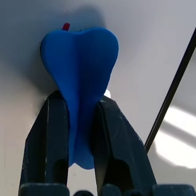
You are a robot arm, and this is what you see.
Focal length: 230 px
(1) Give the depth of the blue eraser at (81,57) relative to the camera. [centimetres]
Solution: In camera coordinates, the blue eraser at (81,57) has a depth of 10.6 cm.
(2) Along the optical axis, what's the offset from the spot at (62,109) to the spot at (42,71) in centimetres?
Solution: The spot at (42,71) is more remote from the camera than the spot at (62,109) by 3.0 cm.
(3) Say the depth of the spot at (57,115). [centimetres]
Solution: Relative to the camera, the spot at (57,115) sits at a depth of 9.5 cm.
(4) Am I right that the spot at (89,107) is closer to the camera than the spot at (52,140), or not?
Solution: Nope
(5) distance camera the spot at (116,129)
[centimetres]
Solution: Relative to the camera, the spot at (116,129) sits at a depth of 9.4 cm.
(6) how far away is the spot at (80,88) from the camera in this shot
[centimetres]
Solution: The estimated depth of the spot at (80,88) from the camera is 11.0 cm.
